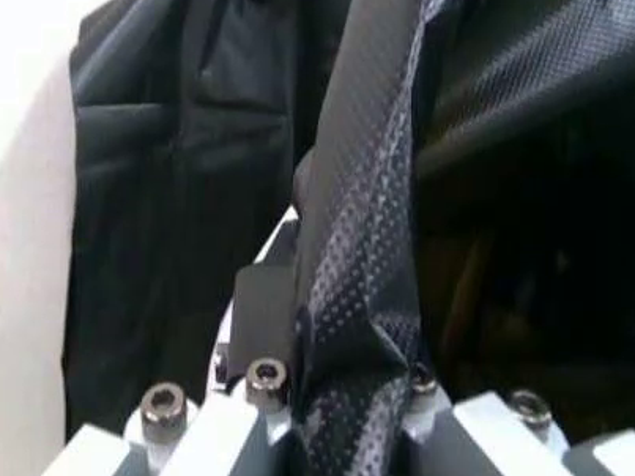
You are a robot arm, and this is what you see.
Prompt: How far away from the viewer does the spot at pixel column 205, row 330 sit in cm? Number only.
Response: 38.7

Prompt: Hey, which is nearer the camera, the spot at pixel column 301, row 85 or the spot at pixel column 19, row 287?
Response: spot at pixel column 19, row 287

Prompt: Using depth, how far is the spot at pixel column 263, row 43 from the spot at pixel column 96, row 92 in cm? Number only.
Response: 13.6

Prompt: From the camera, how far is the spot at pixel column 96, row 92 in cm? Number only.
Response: 27.3

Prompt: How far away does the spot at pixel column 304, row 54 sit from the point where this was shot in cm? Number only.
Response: 38.5

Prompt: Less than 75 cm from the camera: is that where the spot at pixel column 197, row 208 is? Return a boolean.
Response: True

